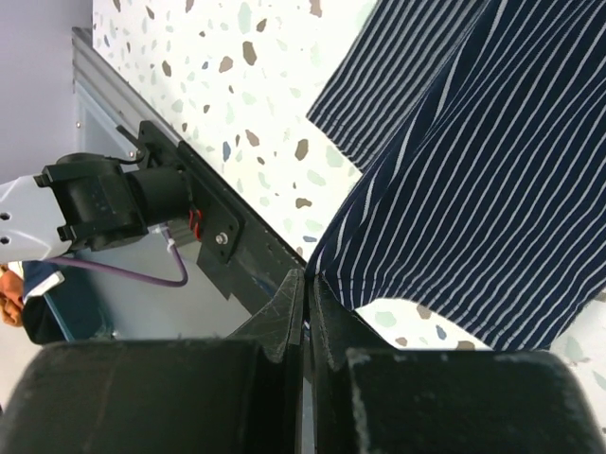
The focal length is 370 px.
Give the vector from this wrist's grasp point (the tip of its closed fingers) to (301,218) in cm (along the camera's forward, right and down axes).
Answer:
(19.1, -0.7, -3.1)

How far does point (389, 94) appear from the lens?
0.253m

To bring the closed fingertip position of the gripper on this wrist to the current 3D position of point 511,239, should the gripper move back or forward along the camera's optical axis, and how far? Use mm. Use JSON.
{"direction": "forward", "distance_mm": 75}

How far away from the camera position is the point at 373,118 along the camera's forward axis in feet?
0.871

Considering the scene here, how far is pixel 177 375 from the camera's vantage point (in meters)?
0.032

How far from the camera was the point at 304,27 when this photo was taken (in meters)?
0.280

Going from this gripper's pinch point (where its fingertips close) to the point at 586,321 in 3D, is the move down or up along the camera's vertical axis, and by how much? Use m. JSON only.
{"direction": "down", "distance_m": 0.034}

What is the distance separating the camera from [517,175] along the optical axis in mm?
210

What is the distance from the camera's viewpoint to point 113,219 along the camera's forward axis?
33.5cm

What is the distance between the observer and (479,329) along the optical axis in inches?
9.77

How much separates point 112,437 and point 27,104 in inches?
26.44

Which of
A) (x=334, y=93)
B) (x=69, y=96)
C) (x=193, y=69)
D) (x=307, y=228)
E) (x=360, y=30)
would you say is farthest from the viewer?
(x=69, y=96)

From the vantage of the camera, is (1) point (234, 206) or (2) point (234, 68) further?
(1) point (234, 206)

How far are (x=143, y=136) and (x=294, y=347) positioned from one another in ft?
1.493

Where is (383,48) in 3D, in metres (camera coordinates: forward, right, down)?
(0.246, 0.049, -0.123)

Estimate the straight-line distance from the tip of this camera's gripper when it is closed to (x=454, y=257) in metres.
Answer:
0.128

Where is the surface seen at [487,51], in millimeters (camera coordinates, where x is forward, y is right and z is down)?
(195, 94, -96)

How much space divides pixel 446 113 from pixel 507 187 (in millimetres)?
57

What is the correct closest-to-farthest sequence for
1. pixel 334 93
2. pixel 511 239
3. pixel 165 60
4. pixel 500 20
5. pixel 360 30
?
1. pixel 500 20
2. pixel 511 239
3. pixel 360 30
4. pixel 334 93
5. pixel 165 60

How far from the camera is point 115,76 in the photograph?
48.2 cm

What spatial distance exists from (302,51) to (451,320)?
0.229m

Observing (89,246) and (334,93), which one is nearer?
(334,93)

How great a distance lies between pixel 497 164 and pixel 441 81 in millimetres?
56

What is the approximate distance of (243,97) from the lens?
1.127 feet

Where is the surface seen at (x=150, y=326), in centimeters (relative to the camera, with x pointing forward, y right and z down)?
(63.8, -27.7, 16.2)

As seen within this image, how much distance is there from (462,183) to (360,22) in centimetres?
13.2

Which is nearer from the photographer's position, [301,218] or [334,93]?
[334,93]
